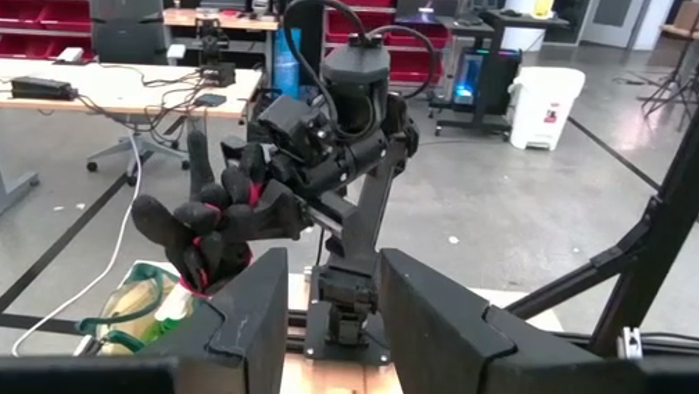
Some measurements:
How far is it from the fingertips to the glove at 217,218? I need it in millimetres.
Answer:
272 millimeters
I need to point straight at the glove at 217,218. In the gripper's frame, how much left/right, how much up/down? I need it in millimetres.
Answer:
left: 75 millimeters, then down: 90 millimeters
